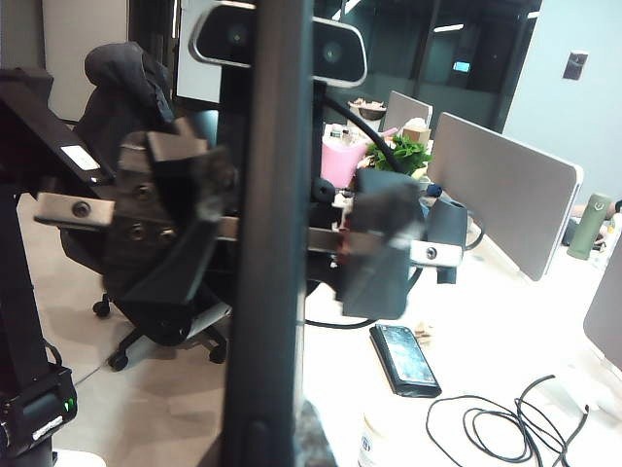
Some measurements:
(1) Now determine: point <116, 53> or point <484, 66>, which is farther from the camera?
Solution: point <484, 66>
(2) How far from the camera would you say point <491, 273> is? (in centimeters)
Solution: 126
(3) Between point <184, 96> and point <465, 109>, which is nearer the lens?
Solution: point <184, 96>
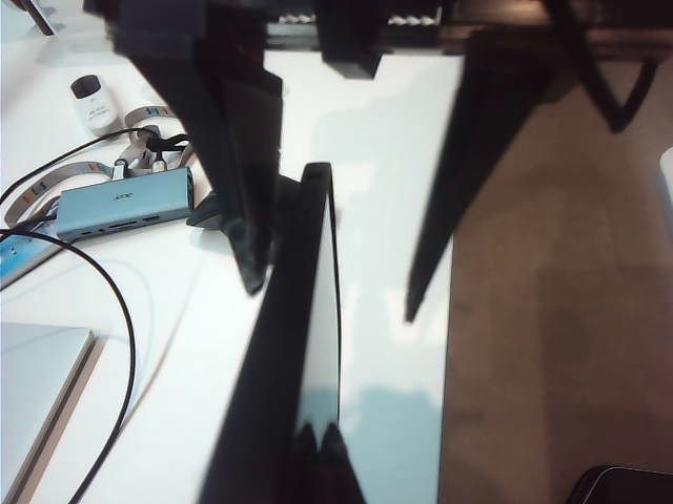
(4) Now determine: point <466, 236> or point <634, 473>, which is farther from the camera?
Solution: point <466, 236>
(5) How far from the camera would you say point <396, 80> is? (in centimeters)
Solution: 53
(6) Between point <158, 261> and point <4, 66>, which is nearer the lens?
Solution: point <158, 261>
